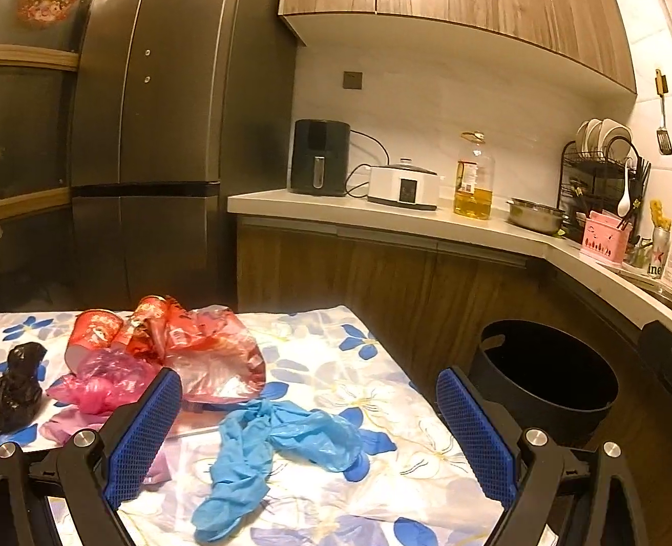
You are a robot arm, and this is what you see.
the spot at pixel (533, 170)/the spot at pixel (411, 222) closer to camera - The spot at pixel (411, 222)
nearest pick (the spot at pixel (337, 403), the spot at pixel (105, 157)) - The spot at pixel (337, 403)
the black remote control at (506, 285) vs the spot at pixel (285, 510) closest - Not in frame
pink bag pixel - (106, 384)
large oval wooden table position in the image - Not found
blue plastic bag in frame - Yes
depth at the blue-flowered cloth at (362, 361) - 45.4 cm
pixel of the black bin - (547, 381)
